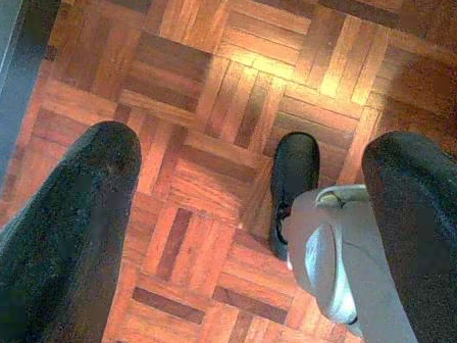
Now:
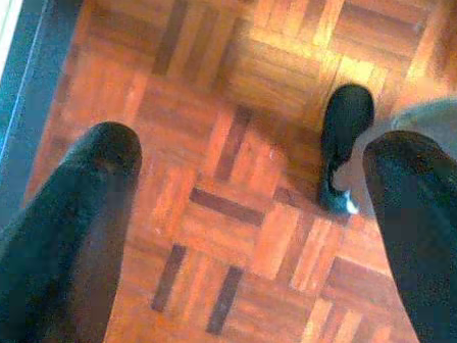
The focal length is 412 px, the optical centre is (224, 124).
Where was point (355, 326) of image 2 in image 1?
out of view
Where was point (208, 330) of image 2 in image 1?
out of view
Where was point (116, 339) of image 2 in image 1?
out of view
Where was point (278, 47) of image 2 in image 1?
[215, 153]
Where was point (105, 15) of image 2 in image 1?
[47, 120]
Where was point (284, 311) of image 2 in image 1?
out of view
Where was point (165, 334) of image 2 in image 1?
out of view
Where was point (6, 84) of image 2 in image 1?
out of view
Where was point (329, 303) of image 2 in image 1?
out of view
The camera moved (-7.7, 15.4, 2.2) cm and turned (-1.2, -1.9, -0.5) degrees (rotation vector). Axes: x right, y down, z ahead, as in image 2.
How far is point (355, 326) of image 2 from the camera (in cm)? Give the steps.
In image 1: out of view, so can't triangulate
Depth by eye: about 65.5 cm
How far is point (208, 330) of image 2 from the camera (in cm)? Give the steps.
In image 1: out of view, so can't triangulate
Depth by eye: about 68.9 cm
